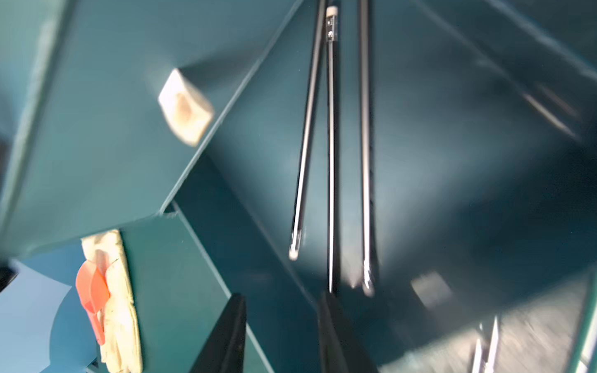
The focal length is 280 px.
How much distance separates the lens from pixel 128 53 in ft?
0.251

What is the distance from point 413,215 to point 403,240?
0.017m

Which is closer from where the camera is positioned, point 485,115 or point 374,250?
point 485,115

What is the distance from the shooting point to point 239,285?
0.181 metres

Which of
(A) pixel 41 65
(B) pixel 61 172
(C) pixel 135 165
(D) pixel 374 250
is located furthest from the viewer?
(D) pixel 374 250

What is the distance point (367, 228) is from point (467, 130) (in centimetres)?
8.2

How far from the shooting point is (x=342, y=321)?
0.088 meters

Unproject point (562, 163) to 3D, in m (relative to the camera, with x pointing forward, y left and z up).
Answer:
(0.150, -0.131, 0.012)

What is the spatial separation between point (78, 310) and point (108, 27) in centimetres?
70.4

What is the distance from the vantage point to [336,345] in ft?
0.269

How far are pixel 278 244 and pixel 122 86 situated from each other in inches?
6.47

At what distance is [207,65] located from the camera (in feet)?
0.335

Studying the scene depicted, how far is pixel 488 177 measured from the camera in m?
0.164

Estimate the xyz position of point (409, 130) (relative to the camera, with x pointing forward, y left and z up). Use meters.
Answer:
(0.175, -0.067, 0.033)

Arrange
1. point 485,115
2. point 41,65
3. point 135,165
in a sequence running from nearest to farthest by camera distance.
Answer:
point 41,65 < point 135,165 < point 485,115

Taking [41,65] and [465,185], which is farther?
[465,185]

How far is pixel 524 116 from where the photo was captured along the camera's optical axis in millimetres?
151

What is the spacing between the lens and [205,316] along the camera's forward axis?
1.250ft

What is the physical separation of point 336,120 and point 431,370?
0.210m

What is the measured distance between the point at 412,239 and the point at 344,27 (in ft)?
0.448

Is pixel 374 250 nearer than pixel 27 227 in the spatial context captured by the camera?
No

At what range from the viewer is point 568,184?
0.151 meters

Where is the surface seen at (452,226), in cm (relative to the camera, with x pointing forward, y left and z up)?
(17.9, -9.2, -2.1)
